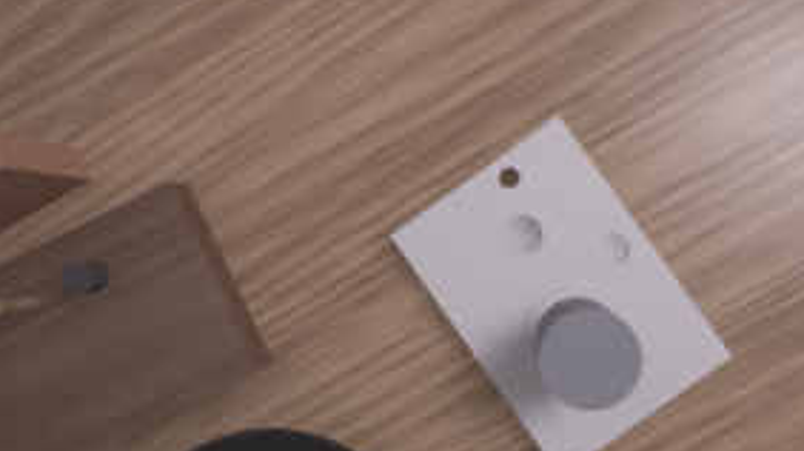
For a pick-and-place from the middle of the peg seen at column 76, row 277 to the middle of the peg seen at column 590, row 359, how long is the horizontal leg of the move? 237 millimeters
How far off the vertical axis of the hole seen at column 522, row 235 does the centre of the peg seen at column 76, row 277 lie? 209 millimeters
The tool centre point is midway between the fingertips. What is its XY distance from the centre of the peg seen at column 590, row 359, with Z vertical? 33 millimeters
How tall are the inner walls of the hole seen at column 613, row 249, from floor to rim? 5 millimeters
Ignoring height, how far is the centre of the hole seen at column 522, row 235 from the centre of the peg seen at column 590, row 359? 57 millimeters
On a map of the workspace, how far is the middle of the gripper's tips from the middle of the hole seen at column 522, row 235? 31 millimeters
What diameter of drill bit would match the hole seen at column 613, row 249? 16 millimeters
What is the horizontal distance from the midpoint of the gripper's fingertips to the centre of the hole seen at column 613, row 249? 50 millimeters
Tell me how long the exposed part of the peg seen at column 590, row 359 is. 61 millimeters
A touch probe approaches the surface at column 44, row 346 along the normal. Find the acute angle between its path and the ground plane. 90°
